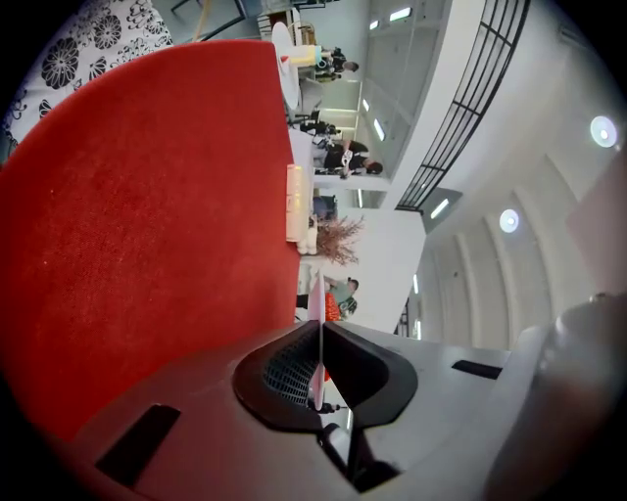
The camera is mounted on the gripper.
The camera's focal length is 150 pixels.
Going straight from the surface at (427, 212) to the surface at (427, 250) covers 6 feet.
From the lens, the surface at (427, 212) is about 14 feet away.
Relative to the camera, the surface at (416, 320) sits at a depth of 15 feet.
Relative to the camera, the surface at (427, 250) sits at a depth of 17 feet.
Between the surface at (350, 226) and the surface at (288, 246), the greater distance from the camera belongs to the surface at (350, 226).
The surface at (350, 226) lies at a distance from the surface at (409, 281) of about 11 feet.
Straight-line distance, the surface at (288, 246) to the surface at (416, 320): 20 feet.
